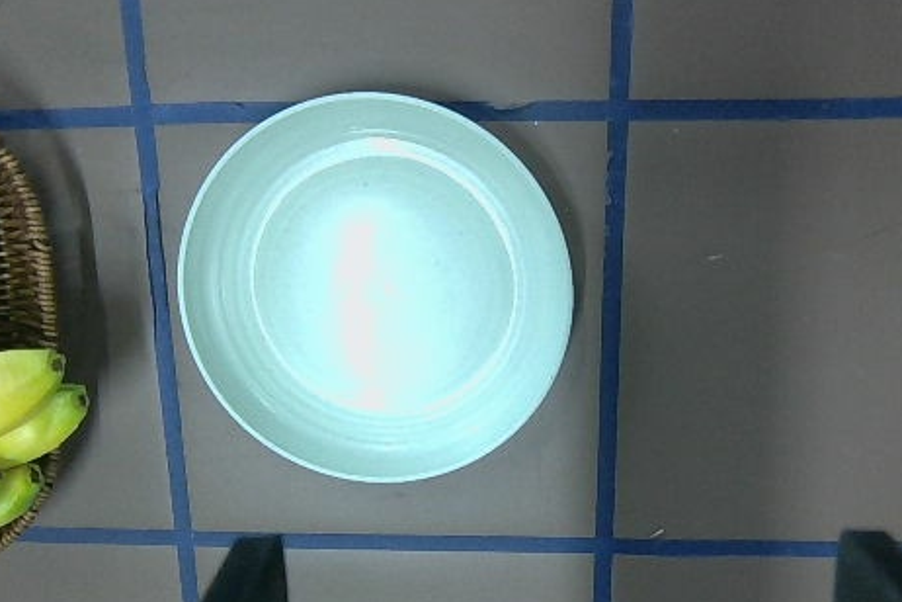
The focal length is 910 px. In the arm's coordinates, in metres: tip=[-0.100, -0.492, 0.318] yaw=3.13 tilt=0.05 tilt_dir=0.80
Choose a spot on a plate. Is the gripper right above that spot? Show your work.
Plate: pixel (375, 284)
Going straight down, the gripper lands at: (551, 260)
Error right in the image ≈ -0.090 m
Error up in the image ≈ -0.013 m
Image right, in the arm's axes = (cos(yaw), sin(yaw)) = (cos(3.13), sin(3.13)) = (-1.000, 0.012)
Image up, in the arm's axes = (-sin(yaw), cos(yaw)) = (-0.012, -1.000)
Move = error right × image right + error up × image up = -0.090 × (-1.000, 0.012) + (-0.013) × (-0.012, -1.000) = (0.090, 0.012) m
Target = tip + move = (-0.100, -0.492) + (0.090, 0.012) = (-0.010, -0.480) m
Distance to move = √(0.090² + 0.012²) = 0.091 m
Lined up (within 0.02 m)? 0.091 ≥ 0.02, so no
